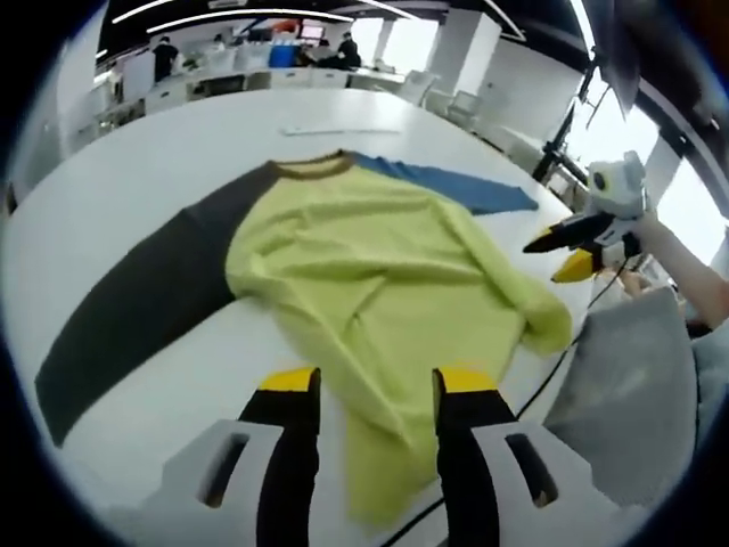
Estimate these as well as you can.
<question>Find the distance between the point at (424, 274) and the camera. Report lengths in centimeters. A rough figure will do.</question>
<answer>The depth is 23 centimeters.</answer>
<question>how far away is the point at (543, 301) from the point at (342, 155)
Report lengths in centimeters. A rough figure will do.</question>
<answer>They're about 35 centimeters apart.</answer>
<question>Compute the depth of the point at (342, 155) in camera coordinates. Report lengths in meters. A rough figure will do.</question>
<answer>It's 0.36 meters away.</answer>
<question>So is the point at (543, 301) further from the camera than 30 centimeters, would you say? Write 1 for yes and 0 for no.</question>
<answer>0</answer>
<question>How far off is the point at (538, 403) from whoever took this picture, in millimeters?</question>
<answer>Depth: 164 millimeters.</answer>
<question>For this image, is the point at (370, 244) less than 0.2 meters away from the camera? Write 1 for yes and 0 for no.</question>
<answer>0</answer>
